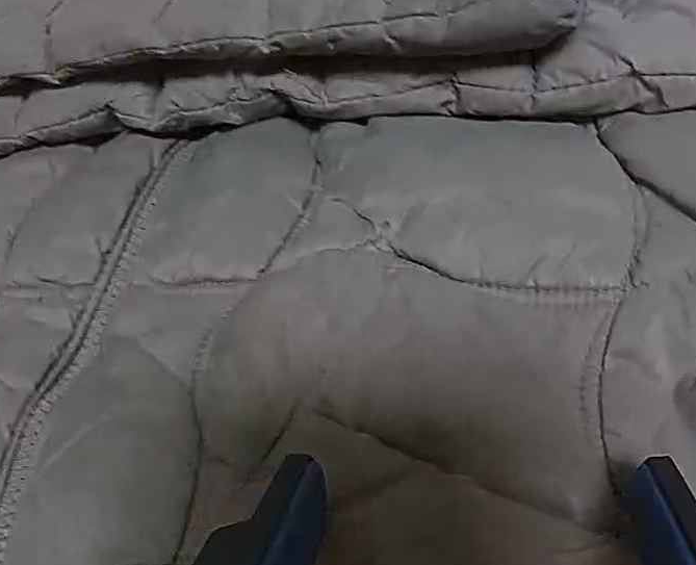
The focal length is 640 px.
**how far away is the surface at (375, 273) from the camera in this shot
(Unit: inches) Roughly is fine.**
6 in

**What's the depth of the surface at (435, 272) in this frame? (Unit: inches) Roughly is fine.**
6 in

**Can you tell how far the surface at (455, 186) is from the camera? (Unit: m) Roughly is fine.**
0.17 m

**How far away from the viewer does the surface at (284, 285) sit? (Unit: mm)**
171 mm

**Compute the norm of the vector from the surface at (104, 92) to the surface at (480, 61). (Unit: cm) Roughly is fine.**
15 cm

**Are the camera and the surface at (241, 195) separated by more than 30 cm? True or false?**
False

